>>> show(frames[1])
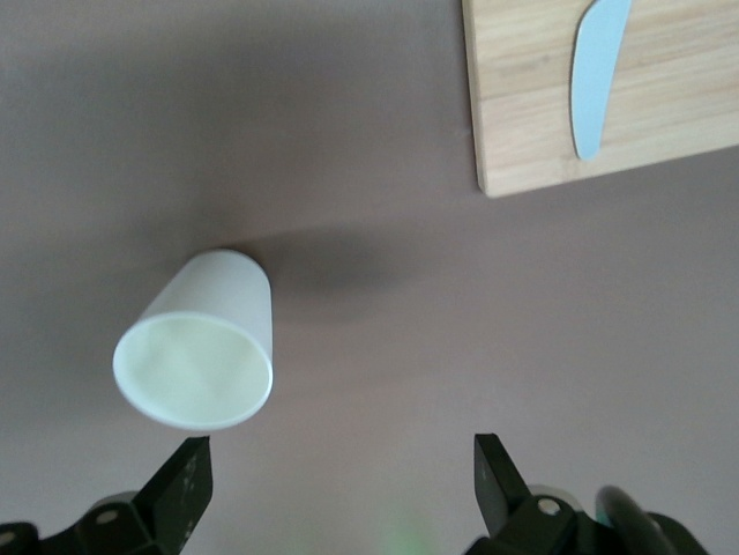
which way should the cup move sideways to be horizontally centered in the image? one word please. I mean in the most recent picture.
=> right
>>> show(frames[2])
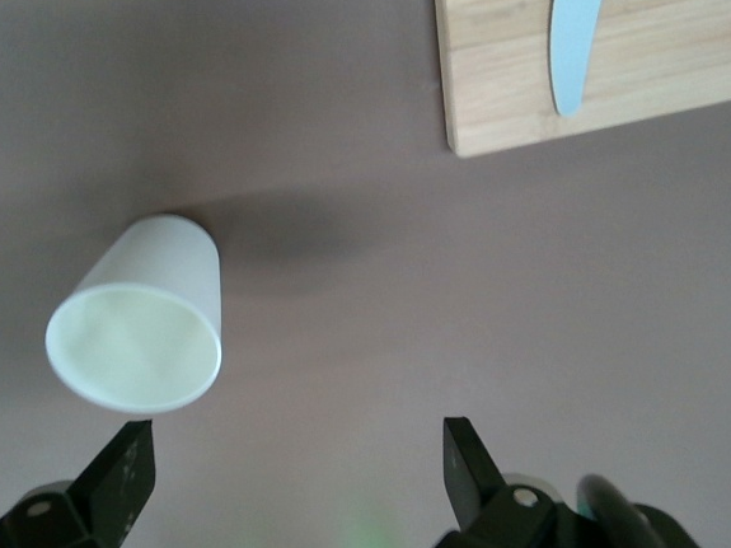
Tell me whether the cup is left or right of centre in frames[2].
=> left
